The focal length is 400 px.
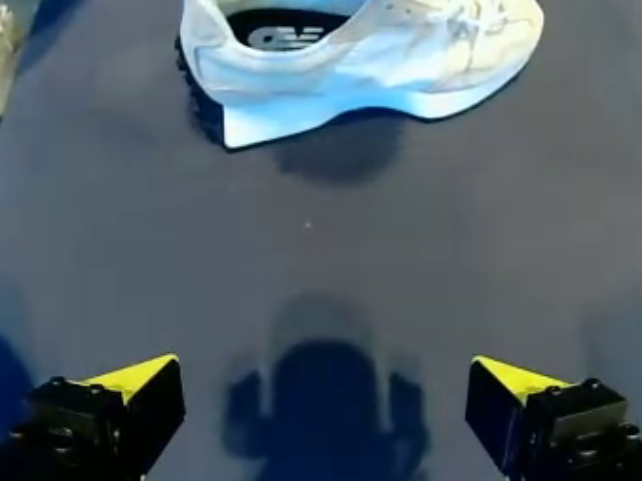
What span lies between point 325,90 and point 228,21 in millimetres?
84

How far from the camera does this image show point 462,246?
0.27 m

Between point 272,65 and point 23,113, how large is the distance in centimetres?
28.7

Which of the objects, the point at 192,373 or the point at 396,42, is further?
the point at 192,373

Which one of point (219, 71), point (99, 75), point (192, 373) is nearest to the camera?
point (219, 71)

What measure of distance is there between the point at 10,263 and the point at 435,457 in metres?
0.37

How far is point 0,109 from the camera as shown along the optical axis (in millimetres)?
1193

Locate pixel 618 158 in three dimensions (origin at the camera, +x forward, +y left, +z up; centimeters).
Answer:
(28.4, -27.0, 7.0)

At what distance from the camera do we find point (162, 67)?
308 millimetres

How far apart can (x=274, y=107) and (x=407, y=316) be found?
0.547 feet

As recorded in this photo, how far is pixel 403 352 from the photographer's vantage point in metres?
0.26

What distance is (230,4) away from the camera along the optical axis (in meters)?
0.23

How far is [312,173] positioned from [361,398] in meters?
0.16

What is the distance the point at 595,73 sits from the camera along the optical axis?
305mm

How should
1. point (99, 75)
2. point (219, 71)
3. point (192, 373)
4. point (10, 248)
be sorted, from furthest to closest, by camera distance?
1. point (99, 75)
2. point (10, 248)
3. point (192, 373)
4. point (219, 71)

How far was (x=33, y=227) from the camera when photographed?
27.8cm

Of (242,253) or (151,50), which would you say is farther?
(151,50)

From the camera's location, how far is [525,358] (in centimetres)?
25.2

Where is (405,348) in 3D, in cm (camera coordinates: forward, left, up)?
(25.6, -5.6, -7.3)

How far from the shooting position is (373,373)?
0.829 ft

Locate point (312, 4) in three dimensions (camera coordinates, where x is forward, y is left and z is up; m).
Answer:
(0.249, 0.007, 0.167)

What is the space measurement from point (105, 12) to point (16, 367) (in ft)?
1.18

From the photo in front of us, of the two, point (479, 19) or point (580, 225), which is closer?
point (479, 19)
